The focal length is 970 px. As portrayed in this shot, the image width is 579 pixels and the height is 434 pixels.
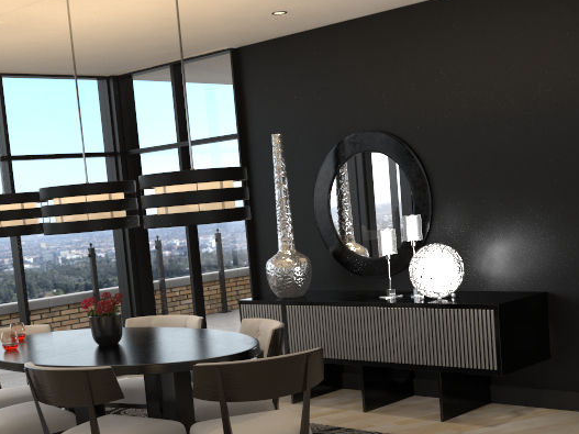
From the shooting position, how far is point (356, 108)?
23.6 feet

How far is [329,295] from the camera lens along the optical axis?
7151 millimetres

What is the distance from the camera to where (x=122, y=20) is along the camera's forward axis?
21.1ft

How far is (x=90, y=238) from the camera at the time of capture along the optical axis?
8759mm

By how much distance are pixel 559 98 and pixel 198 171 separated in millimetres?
2638

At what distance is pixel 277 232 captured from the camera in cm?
783

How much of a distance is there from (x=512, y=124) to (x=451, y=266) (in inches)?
39.4

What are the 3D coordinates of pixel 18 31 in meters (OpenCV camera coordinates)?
(-1.78, -1.21, 6.46)

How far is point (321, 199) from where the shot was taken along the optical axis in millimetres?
7452

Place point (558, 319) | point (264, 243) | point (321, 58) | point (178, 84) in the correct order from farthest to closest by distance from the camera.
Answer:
1. point (178, 84)
2. point (264, 243)
3. point (321, 58)
4. point (558, 319)

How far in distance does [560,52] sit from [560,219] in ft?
3.33

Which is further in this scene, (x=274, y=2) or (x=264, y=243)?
(x=264, y=243)

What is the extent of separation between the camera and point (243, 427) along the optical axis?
455 centimetres

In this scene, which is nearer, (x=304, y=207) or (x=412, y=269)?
(x=412, y=269)

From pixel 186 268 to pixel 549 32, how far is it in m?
3.85

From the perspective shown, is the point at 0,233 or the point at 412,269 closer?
the point at 0,233

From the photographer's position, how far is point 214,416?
522 cm

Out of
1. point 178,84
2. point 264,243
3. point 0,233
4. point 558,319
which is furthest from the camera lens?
point 178,84

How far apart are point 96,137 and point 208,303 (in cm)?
185

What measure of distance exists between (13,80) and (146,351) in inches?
159

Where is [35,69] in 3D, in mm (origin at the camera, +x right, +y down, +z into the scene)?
(-2112, -1216, 8167)

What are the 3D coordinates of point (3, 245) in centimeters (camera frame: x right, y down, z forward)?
(-241, 24, 812)

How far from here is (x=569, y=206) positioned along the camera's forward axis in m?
6.12
